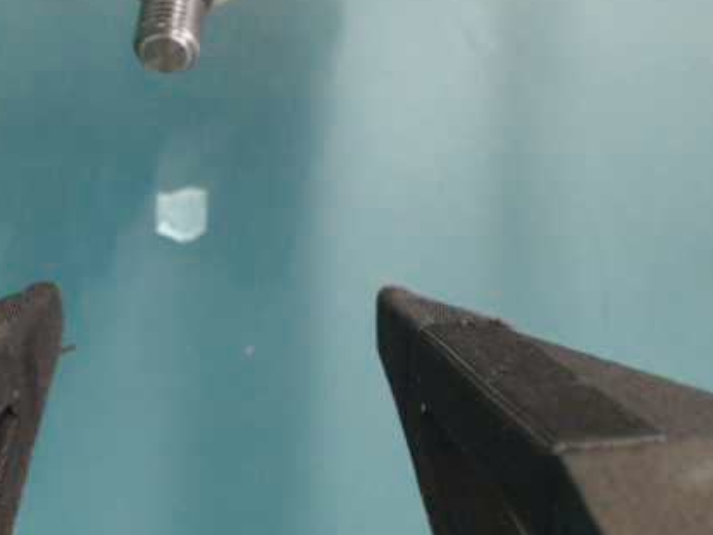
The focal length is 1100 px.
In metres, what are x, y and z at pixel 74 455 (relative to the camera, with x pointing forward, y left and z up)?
(0.216, 0.056, -0.038)

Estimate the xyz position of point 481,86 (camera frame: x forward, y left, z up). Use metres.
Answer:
(0.265, -0.030, 0.043)

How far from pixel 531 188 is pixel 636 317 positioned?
0.122 feet

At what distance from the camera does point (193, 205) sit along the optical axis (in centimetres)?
24.1

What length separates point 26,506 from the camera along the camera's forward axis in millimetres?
211

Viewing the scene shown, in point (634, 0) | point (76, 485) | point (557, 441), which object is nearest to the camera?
point (557, 441)

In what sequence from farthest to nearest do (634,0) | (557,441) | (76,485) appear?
(634,0) > (76,485) > (557,441)

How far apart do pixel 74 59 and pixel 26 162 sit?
0.03m

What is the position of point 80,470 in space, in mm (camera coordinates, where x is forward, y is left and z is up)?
(215, 55, -41)

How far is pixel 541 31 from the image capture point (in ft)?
0.90

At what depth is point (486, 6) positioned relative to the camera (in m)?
0.28

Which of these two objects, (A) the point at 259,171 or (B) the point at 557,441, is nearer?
(B) the point at 557,441

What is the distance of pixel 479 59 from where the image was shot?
26.8 cm

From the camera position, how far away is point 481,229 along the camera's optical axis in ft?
0.82

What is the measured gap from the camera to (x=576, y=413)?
9.3cm

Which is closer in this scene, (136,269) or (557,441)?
(557,441)

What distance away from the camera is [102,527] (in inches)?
8.40

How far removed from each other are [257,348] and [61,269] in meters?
0.04

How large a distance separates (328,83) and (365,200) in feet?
0.10

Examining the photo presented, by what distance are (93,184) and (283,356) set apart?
2.24 inches

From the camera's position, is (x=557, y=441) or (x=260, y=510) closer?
(x=557, y=441)

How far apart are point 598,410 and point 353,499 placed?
0.444 feet

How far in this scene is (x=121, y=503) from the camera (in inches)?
8.49
